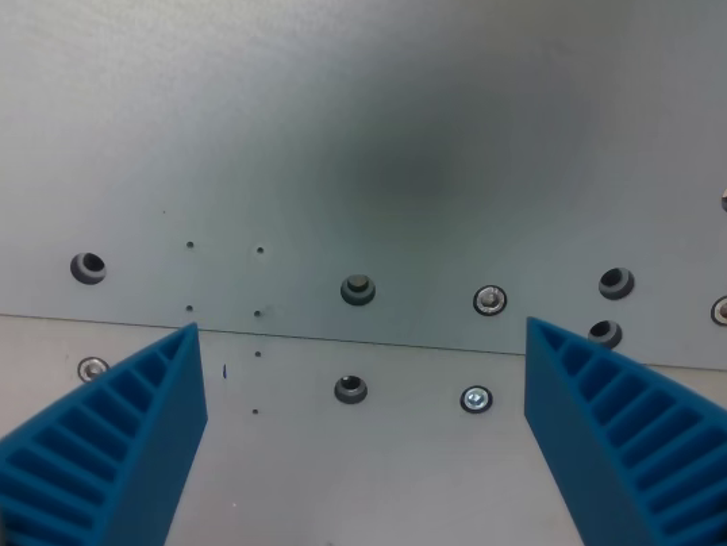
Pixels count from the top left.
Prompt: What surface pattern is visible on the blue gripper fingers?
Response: The blue gripper fingers have a series of parallel ridges separated by dark grooves.

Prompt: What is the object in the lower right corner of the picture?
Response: It is a blue, ribbed gripper finger.

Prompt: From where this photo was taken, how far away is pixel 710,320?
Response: ~44.4 cm.

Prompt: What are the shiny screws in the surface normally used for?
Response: Fastening parts together

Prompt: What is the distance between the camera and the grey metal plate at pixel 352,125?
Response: ~39.8 cm.

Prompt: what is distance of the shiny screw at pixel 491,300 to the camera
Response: ~43.7 cm.

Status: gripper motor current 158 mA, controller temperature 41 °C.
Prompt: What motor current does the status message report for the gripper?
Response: The reported gripper motor current is 158 mA.

